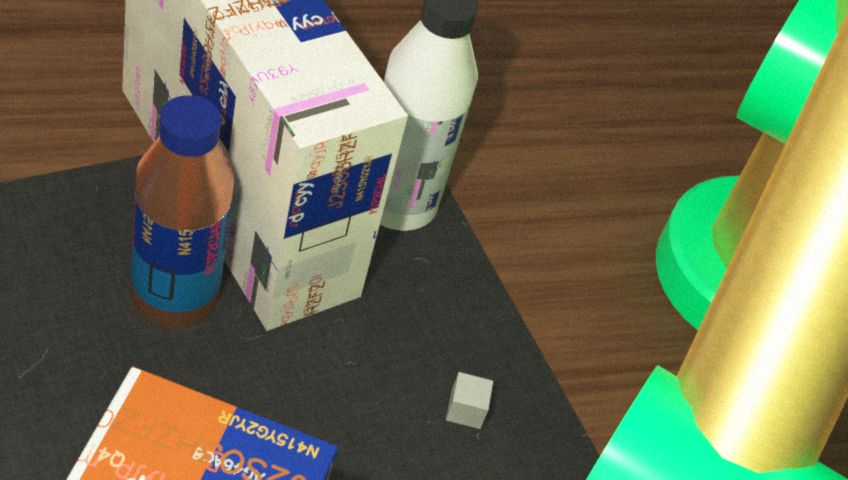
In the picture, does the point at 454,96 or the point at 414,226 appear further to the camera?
the point at 414,226

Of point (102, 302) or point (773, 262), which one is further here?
point (102, 302)

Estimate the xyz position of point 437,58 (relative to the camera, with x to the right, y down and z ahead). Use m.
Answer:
(0.007, -0.100, 0.775)

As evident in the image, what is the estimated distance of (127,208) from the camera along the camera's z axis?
2.773 feet

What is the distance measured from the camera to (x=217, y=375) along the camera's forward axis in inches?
30.85

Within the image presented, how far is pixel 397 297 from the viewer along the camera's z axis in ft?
2.762

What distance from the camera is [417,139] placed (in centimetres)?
81.2

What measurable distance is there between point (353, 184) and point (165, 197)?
9.7 cm

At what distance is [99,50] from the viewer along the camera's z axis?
0.924 metres

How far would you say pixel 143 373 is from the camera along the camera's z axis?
590 mm

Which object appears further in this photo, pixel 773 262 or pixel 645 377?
pixel 645 377

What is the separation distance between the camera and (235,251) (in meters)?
0.812

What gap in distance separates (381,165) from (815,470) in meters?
0.268

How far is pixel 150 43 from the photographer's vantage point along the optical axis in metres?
0.830

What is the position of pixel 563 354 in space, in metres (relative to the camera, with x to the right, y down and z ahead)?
(0.083, 0.068, 0.839)

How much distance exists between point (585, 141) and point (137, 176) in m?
0.346

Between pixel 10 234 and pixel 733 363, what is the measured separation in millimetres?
429
